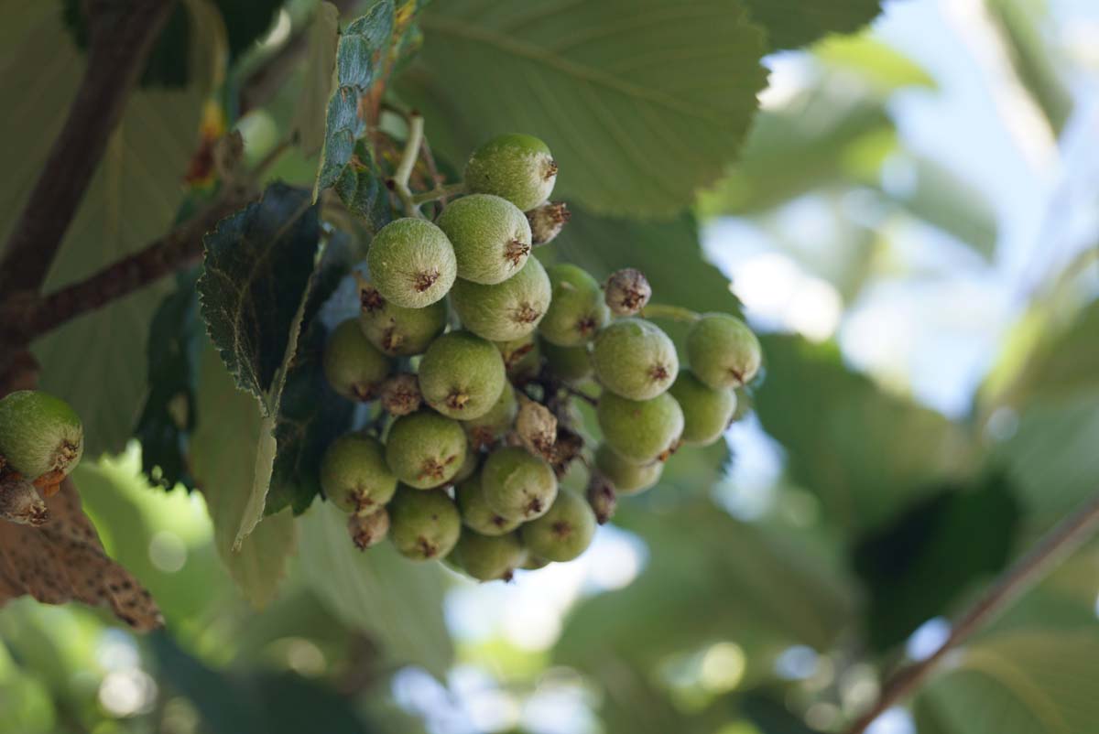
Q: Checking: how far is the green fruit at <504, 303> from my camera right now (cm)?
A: 20.1 cm
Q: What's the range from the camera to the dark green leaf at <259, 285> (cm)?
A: 21.3 cm
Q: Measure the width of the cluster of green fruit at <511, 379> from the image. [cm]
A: 4.8 cm
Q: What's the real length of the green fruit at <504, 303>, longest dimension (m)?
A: 0.011 m
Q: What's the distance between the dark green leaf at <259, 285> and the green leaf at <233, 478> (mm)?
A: 37 mm
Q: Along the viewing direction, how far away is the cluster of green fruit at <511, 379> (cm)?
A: 22.0 cm
